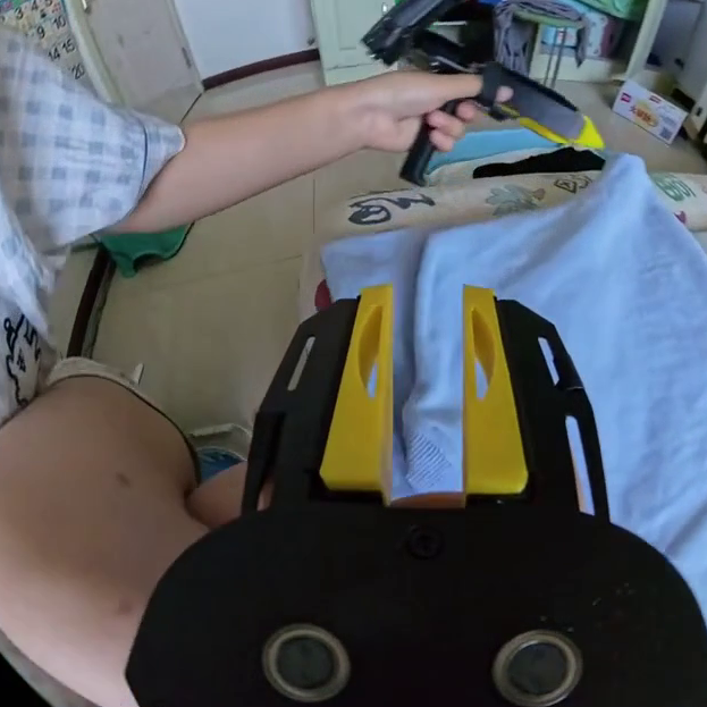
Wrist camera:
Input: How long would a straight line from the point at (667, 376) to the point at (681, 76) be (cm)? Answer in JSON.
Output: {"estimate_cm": 326.0}
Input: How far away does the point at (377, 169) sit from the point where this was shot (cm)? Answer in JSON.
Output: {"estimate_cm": 129.7}
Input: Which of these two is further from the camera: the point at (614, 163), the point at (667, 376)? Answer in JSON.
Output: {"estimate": "point at (614, 163)"}
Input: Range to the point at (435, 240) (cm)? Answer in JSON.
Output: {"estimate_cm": 30.9}
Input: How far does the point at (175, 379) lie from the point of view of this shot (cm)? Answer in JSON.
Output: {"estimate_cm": 108.7}
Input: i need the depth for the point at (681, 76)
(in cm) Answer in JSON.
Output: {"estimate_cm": 97.0}
